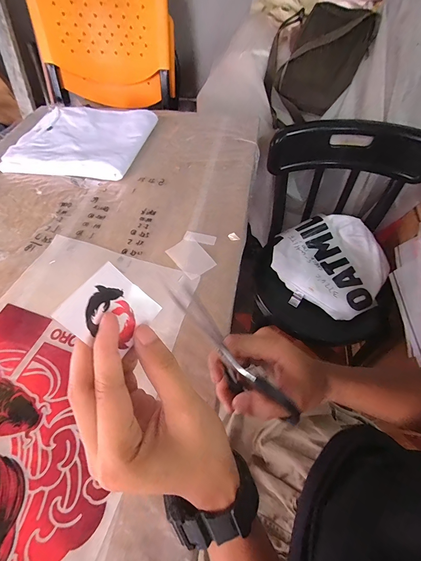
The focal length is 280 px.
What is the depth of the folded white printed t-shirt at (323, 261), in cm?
77.5
